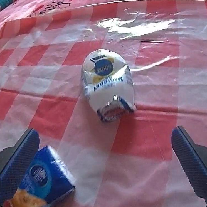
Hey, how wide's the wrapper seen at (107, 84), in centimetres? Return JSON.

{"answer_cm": 5.5}

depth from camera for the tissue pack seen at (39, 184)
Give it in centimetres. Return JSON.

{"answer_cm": 13.2}

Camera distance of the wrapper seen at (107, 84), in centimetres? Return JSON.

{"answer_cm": 17.5}

